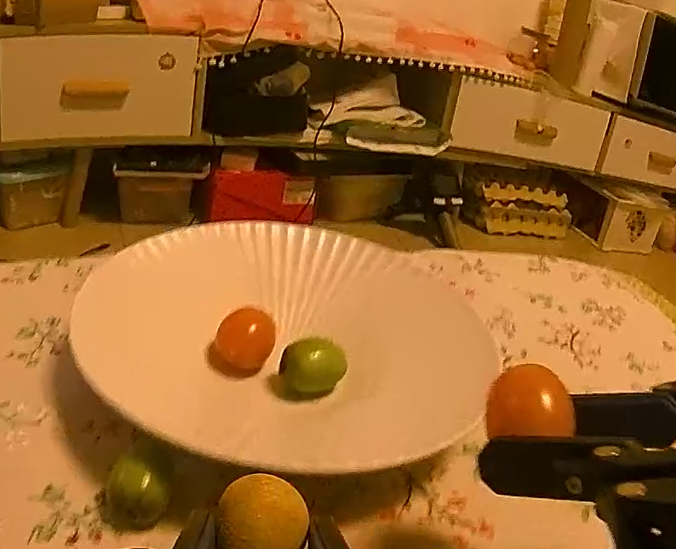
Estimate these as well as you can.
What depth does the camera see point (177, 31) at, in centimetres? 105.9 centimetres.
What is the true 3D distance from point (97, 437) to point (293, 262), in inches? 6.5 inches.
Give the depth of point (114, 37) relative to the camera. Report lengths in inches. 40.2 inches.
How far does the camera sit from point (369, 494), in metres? 0.261 metres.
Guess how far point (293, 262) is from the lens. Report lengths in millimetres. 383 millimetres.
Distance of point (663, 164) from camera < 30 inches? Nope.
